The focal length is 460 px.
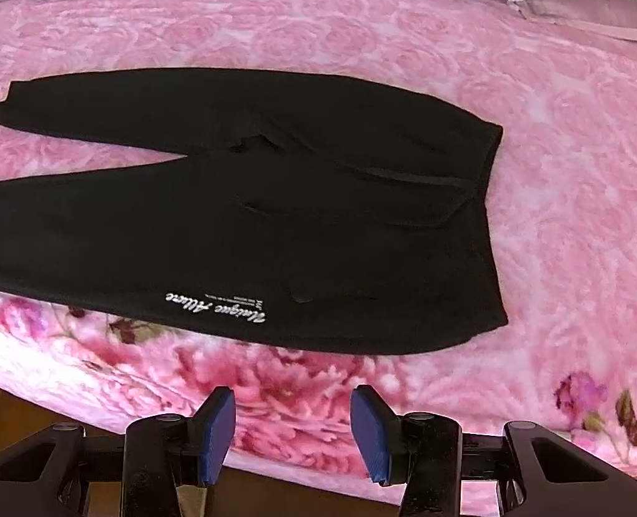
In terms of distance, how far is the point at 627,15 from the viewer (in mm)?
764

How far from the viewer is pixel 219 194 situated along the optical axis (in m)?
0.558

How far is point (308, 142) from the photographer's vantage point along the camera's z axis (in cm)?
58.5

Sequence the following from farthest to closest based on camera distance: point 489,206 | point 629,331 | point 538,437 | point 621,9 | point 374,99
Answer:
point 621,9 → point 374,99 → point 489,206 → point 629,331 → point 538,437

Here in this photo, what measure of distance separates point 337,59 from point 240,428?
599 mm

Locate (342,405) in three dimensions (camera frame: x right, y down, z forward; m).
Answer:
(0.023, 0.136, 0.419)

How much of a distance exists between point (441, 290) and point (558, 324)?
0.454ft

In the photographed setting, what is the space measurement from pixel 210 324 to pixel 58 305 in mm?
200

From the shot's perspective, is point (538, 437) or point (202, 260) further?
point (202, 260)

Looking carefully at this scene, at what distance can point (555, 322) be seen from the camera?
1.482ft

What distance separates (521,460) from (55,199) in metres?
0.646

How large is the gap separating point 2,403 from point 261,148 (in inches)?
37.14

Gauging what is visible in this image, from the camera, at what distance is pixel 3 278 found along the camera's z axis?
498mm

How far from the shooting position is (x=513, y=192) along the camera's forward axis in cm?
56.4

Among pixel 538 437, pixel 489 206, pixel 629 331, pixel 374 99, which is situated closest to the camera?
pixel 538 437

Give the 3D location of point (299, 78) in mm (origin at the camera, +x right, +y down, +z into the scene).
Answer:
(-27, -277, 684)

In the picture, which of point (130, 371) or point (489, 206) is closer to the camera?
point (130, 371)

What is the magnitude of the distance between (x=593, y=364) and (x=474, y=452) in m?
0.425

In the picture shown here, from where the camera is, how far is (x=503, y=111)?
0.662 metres

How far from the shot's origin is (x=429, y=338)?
440mm

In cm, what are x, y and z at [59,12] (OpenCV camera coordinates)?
(-65.6, -65.4, 95.6)

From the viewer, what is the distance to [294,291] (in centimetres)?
47.8
